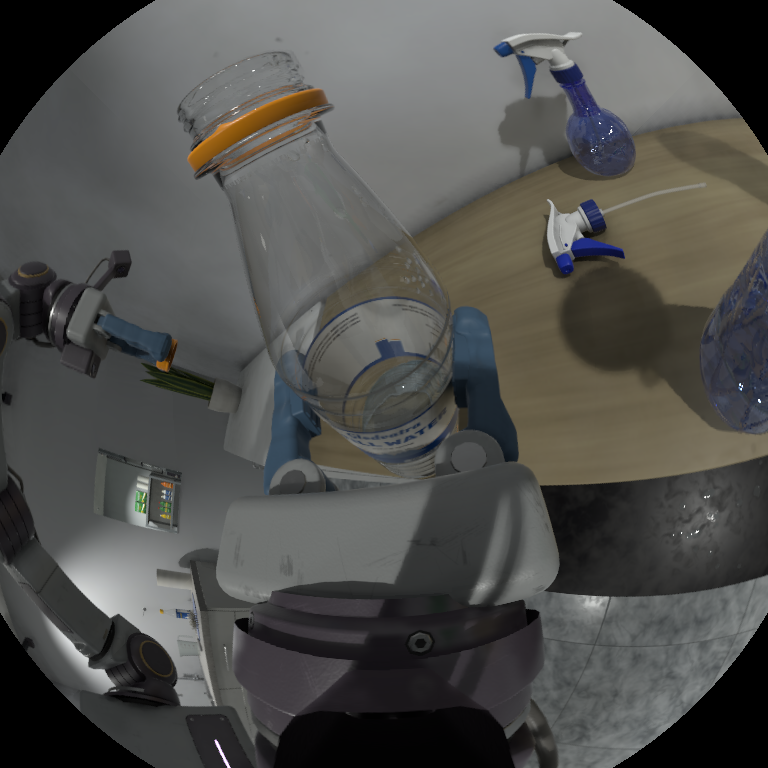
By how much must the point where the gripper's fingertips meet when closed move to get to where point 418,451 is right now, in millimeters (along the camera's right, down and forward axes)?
(18, 48, -3)

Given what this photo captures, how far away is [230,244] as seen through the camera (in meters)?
0.46

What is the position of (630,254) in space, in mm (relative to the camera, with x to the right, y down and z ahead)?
(226, -119, 152)

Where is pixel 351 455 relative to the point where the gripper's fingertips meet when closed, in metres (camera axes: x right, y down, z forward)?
(-0.044, 0.119, 0.253)

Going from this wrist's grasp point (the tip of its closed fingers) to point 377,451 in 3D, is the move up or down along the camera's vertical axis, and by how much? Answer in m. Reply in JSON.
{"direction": "down", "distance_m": 0.046}

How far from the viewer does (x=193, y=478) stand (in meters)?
1.33

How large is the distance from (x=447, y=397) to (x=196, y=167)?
0.330 ft

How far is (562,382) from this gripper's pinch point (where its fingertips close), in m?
0.17

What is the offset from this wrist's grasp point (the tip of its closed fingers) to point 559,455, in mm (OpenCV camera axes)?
(140, 73, 54)

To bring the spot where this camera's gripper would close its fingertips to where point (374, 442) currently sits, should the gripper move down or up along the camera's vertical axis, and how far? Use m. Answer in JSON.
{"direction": "down", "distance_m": 0.039}

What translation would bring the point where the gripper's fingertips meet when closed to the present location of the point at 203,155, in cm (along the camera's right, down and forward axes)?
(-2.9, -2.3, -9.5)

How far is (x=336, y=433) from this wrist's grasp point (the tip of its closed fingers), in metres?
0.32

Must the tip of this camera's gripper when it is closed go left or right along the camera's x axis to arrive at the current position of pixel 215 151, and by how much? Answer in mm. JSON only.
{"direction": "left", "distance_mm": 26}

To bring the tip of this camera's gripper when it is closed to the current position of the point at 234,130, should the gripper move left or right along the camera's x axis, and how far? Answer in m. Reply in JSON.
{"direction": "left", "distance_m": 0.022}

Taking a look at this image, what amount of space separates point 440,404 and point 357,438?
33mm

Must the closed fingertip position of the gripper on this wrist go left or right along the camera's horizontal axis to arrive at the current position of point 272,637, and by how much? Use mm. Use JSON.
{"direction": "left", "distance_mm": 16}

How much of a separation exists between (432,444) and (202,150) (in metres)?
0.13

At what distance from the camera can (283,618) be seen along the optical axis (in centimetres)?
2.9

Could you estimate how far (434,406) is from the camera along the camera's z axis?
3.61 inches

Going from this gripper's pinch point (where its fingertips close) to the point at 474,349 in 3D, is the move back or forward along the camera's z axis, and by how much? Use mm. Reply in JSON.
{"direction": "back", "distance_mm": 30}
